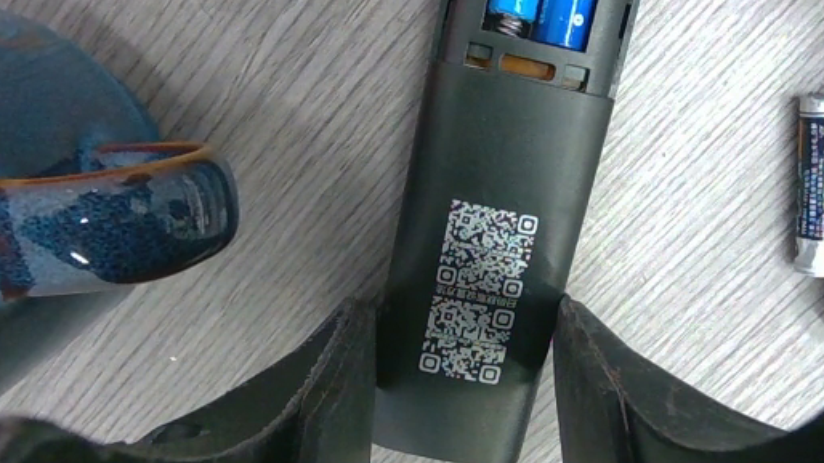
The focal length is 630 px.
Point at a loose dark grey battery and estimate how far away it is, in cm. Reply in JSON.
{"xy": [821, 181], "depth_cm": 14.3}
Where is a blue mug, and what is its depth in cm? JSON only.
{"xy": [79, 215], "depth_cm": 7.1}
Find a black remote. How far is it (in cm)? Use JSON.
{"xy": [496, 247], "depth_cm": 13.3}
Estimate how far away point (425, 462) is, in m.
0.165
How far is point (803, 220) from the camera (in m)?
0.147
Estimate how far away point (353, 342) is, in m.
0.113
